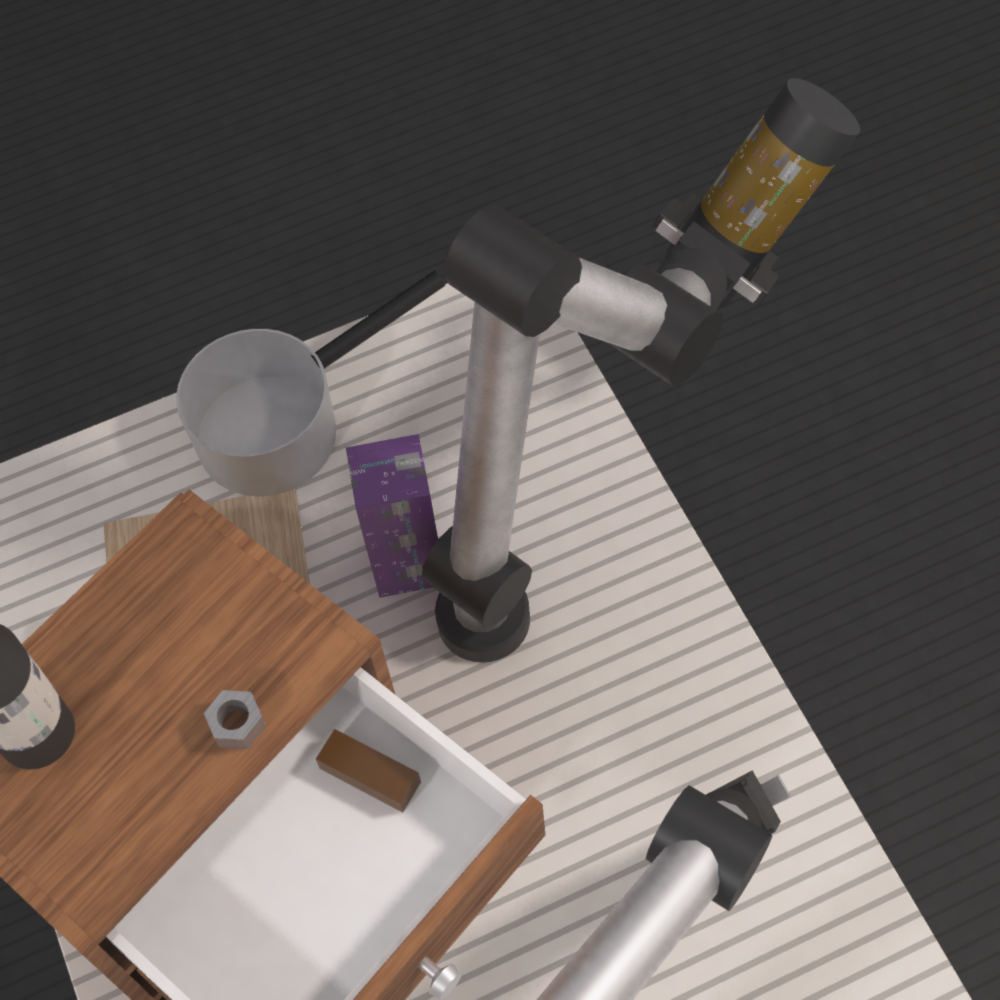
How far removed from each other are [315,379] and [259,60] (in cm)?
165.4

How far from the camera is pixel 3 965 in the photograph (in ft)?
8.356

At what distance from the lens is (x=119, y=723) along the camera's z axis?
129.3cm

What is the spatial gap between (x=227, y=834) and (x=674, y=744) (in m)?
0.583

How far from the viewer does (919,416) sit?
9.604 feet

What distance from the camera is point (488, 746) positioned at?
177.3 cm

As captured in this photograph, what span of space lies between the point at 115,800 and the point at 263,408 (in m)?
0.797

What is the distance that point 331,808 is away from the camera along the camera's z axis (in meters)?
1.345

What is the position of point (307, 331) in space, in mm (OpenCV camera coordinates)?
(-353, -309, 3084)

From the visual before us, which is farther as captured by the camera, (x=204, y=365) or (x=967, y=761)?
(x=967, y=761)

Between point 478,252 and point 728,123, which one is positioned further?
point 728,123

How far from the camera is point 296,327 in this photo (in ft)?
10.135

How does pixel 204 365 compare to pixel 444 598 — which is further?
pixel 204 365

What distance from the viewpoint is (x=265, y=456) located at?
1.854 meters

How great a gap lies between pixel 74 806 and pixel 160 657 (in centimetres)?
13.1

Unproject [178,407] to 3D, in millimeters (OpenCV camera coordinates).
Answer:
(-360, -104, 1885)

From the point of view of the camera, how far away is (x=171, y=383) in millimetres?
3044
